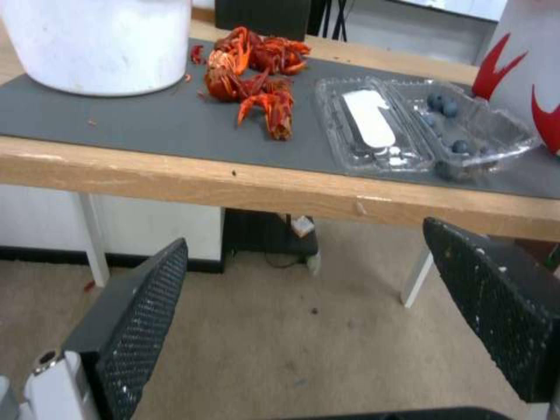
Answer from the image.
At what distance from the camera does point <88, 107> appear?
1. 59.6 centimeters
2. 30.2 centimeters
2.
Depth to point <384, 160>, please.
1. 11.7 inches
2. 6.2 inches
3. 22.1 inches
1.
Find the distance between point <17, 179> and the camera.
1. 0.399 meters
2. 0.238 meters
2.
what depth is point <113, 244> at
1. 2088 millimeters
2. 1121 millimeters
2.
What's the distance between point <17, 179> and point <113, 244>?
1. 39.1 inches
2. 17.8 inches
1.
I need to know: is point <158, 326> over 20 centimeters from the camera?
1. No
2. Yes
1.
